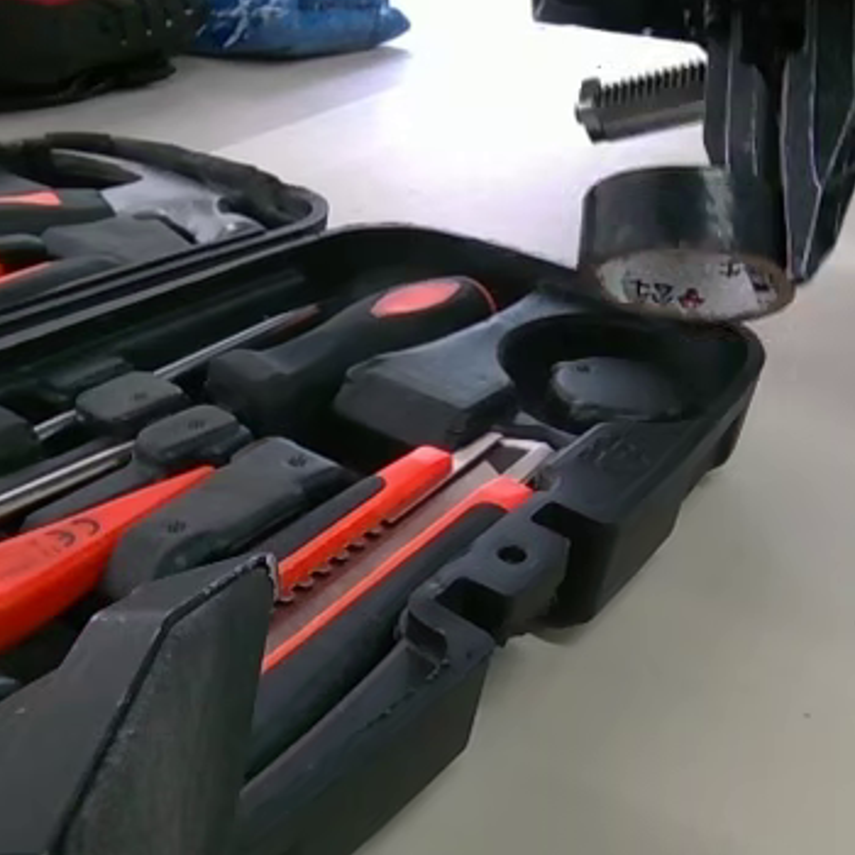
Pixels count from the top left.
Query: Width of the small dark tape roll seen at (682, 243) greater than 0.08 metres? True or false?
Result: false
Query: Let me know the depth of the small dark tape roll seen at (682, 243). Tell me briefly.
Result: Measured from the camera, the small dark tape roll seen at (682, 243) is 19.6 centimetres away.
